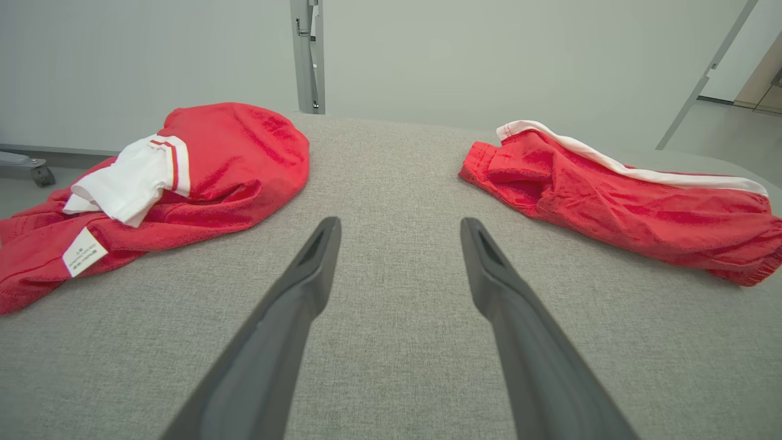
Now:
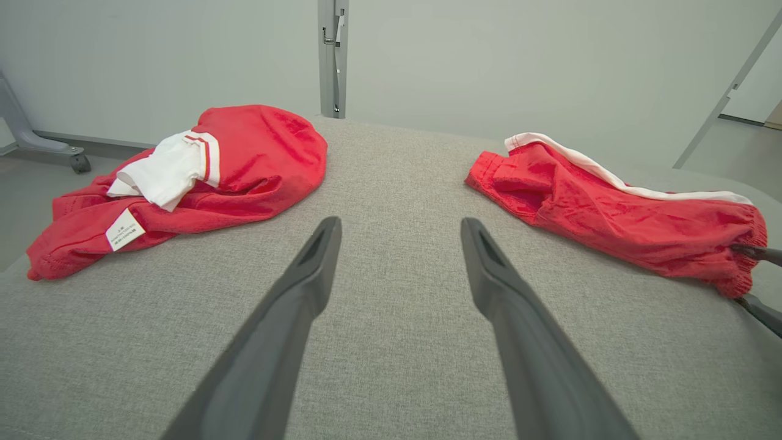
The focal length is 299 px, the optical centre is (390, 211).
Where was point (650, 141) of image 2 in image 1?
[632, 124]
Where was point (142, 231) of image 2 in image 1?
[104, 252]
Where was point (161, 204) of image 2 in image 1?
[124, 219]
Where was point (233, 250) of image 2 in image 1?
[210, 266]
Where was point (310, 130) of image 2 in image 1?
[289, 127]
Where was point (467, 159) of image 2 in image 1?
[458, 150]
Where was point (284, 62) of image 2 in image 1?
[257, 58]
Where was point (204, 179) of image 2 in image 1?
[172, 189]
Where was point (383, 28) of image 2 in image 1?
[360, 18]
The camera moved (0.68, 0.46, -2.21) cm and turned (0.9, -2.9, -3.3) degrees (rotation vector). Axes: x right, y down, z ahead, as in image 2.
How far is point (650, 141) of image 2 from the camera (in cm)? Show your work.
Match in image 1: (632, 124)
Lens distortion: too large to triangulate
Depth by eye ≈ 74.4 cm
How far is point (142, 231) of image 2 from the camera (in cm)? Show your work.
Match in image 1: (104, 252)
Lens distortion: too large to triangulate
Depth by eye ≈ 22.8 cm
